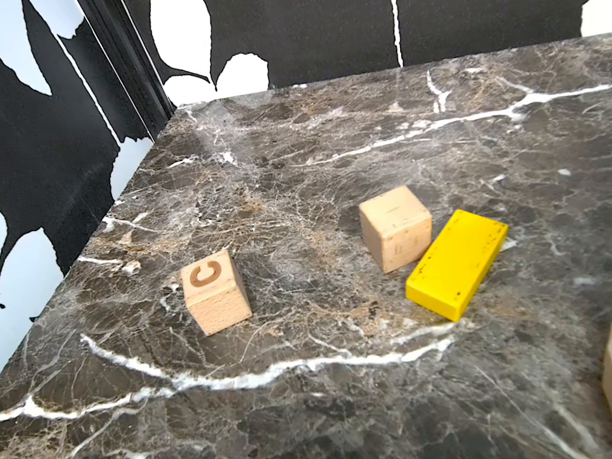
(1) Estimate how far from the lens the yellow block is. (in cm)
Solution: 18.5 cm.
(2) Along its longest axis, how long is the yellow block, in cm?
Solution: 5.9 cm.
